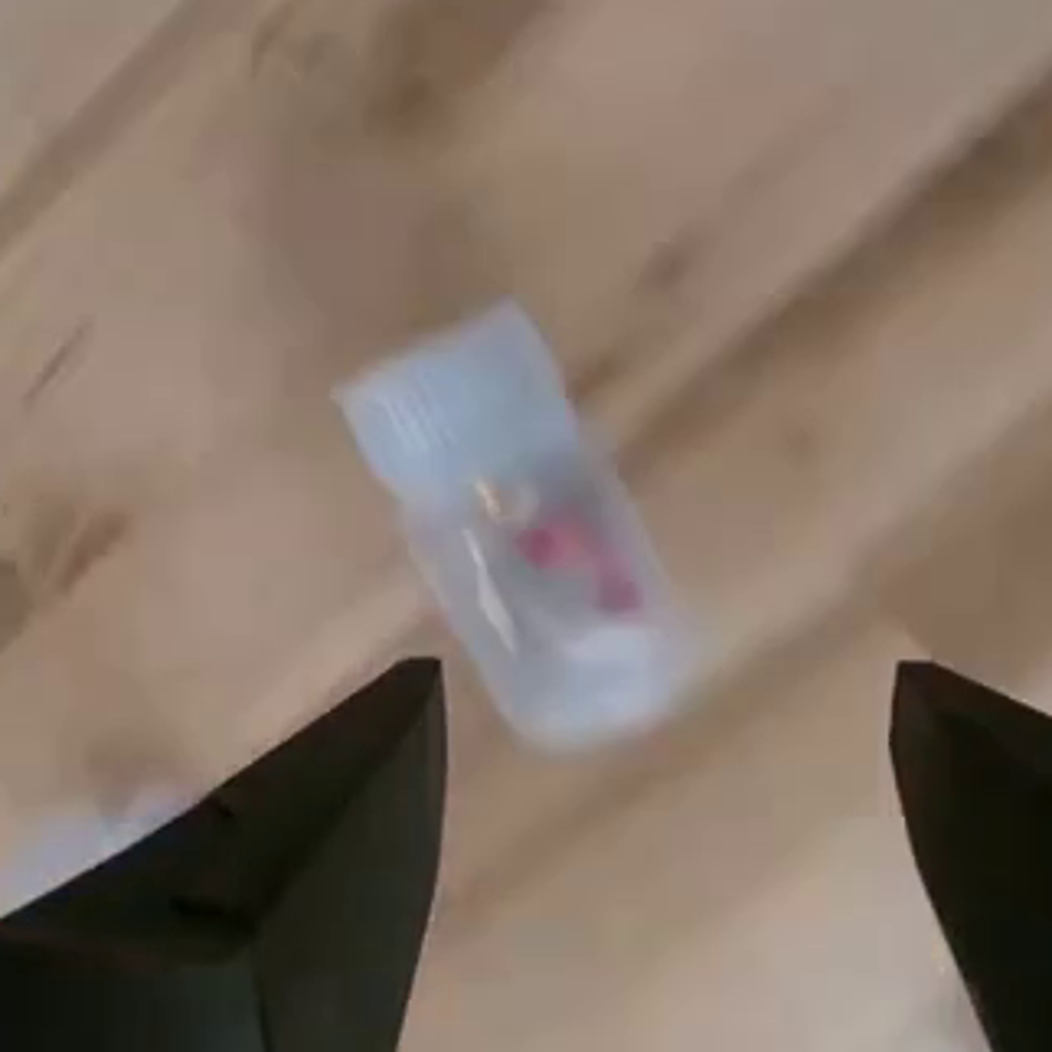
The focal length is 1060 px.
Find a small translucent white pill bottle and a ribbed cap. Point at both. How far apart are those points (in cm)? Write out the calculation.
Small translucent white pill bottle: at (524, 534), depth ≈ 17.6 cm
Ribbed cap: at (459, 406), depth ≈ 17.0 cm
Difference across the image ≈ 2.3 cm
Depth difference = 17.6 - 17.0 = 0.6 cm
Straight-line distance = sqrt(difference across the image^2 + depth difference^2) = sqrt(2.3^2 + 0.6^2) = 2.4 cm
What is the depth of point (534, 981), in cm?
19.8
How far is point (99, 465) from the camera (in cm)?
16.8
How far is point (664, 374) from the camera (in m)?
0.172
